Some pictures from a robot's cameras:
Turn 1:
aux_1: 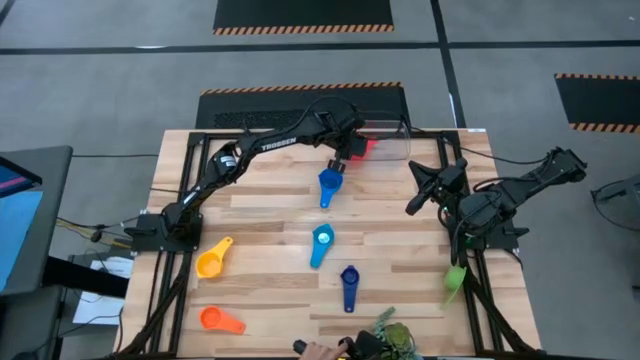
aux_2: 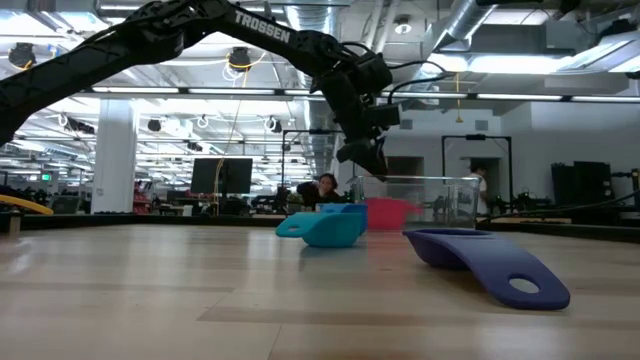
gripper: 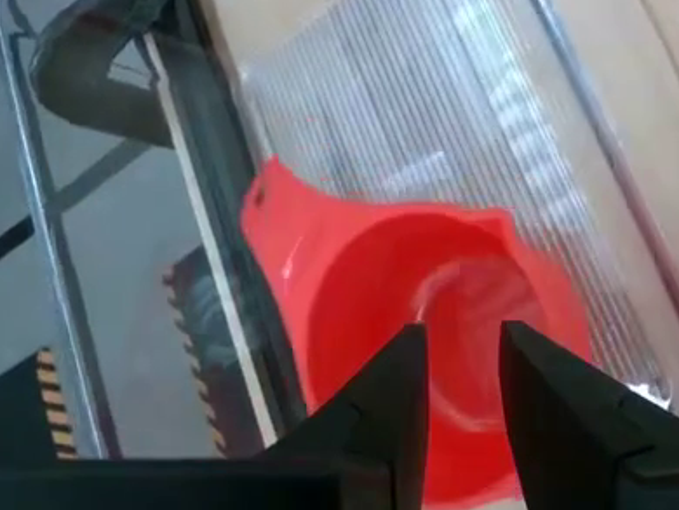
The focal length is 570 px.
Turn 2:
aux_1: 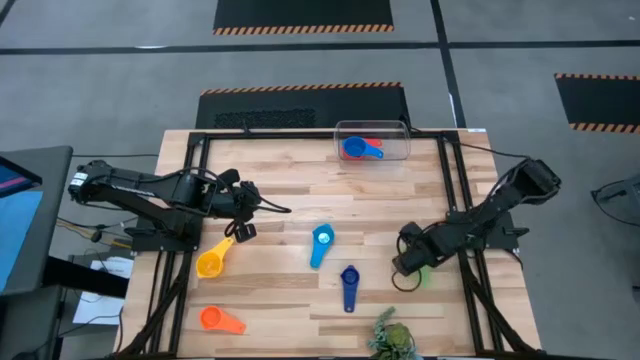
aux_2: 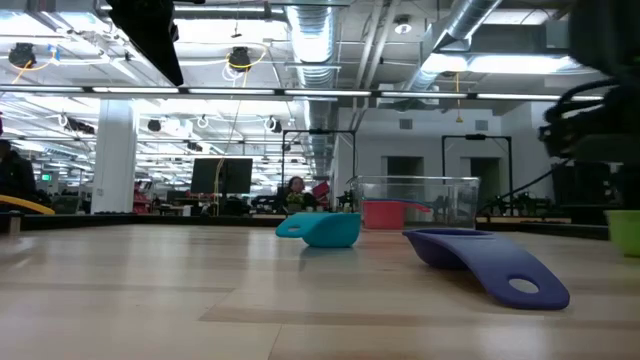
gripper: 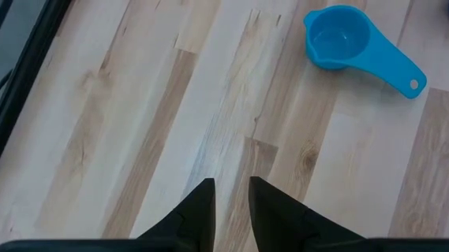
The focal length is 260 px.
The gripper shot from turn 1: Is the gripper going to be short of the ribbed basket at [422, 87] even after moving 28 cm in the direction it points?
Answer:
No
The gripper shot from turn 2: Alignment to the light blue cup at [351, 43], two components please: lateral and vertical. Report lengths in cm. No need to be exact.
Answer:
That's 15 cm right and 7 cm up.
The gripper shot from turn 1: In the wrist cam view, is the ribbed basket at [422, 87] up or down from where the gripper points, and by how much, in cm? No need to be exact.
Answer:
Offset is 4 cm up.
